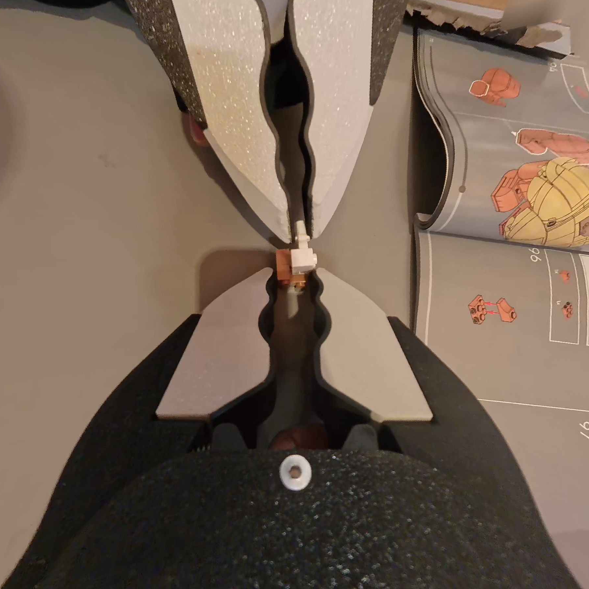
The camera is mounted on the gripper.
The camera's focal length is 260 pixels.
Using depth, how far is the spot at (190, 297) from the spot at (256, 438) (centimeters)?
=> Approximately 8.0 centimeters.
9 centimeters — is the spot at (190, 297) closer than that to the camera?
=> No.
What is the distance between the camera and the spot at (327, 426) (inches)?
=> Approximately 5.2 inches.
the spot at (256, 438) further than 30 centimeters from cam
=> No.
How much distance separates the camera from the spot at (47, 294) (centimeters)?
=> Approximately 13.7 centimeters.
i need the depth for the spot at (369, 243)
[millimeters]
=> Approximately 157 millimeters.
